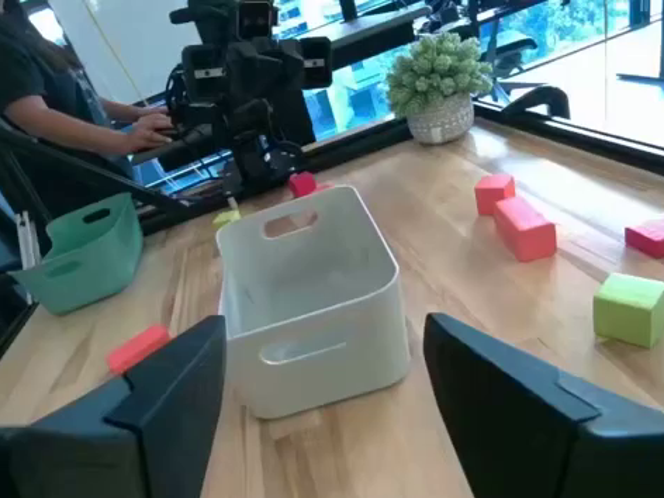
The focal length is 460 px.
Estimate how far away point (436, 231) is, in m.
0.465
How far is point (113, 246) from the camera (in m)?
0.572
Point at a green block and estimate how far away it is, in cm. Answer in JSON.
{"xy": [630, 297], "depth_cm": 26.8}
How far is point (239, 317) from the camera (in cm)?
41.4
